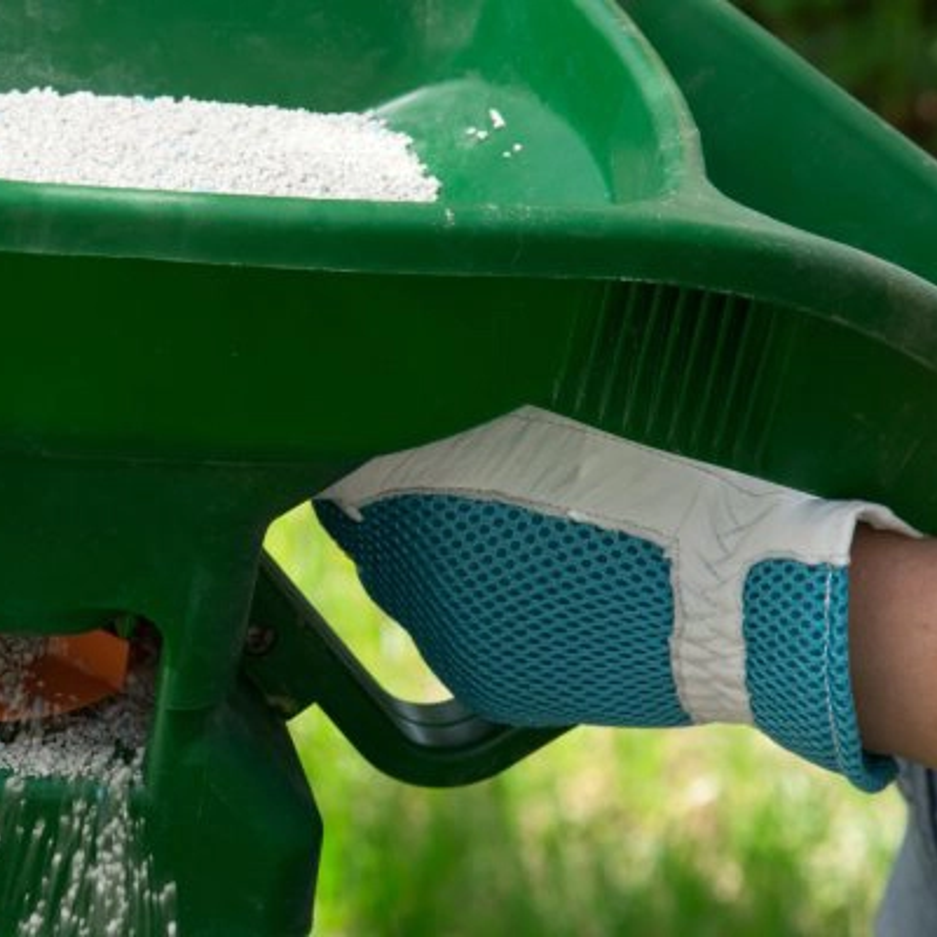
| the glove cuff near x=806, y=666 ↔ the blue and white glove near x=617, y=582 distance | 57 millimeters |
